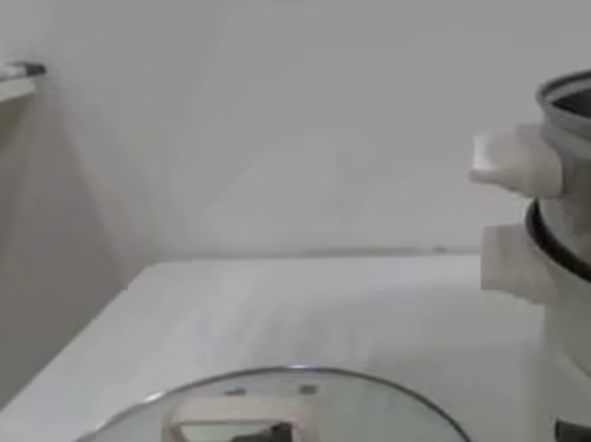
What's the distance to point (103, 123) from the camera position? [meters] Just the number.
0.742

How far off is point (299, 219) from whoever took this picture? [meters] Just the number.
0.735

dist point (517, 323) to point (407, 327)? [meters] Just the number.
0.096

What's farther from the viewpoint: point (117, 67) or point (407, 327)?
point (117, 67)

Depth to point (517, 323), please. [meters] Just the number.
0.548

Pick the farther one: point (43, 311) or point (341, 399).
point (43, 311)

